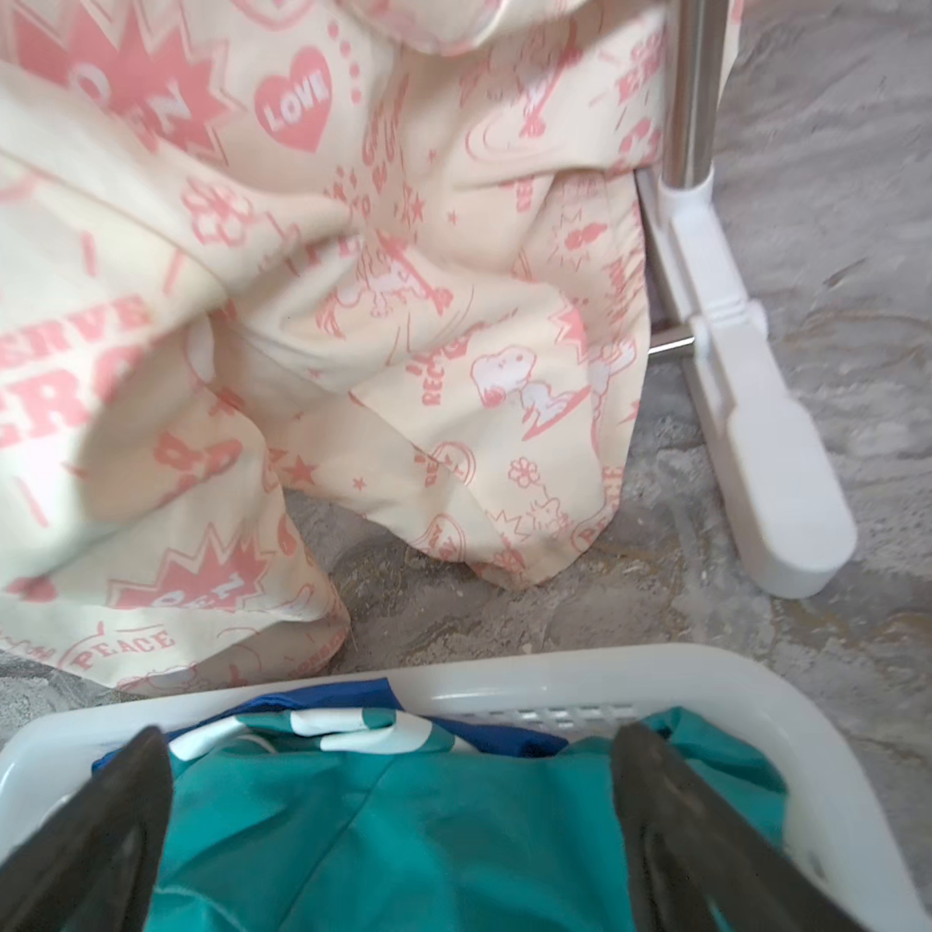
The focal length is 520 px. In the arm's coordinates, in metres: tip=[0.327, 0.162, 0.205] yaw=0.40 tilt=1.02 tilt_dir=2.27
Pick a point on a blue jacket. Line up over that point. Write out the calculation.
Blue jacket: at (328, 697)
Where the gripper would land: (523, 758)
Offset right in the picture ≈ -0.059 m
Offset up in the picture ≈ 0.016 m
Picture right, in the arm's axes = (cos(yaw), sin(yaw)) = (cos(0.40), sin(0.40)) = (0.921, 0.389)
Picture up, in the arm's axes = (-sin(yaw), cos(yaw)) = (-0.389, 0.921)
Move = offset right × picture right + offset up × picture up = -0.059 × (0.921, 0.389) + 0.016 × (-0.389, 0.921) = (-0.061, -0.008) m
Goal = tip + move = (0.327, 0.162) + (-0.061, -0.008) = (0.266, 0.154) m
Distance to move = √((-0.061)² + (-0.008)²) = 0.062 m
Lined up to begin with (within 0.02 m)? 0.062 ≥ 0.02, so no
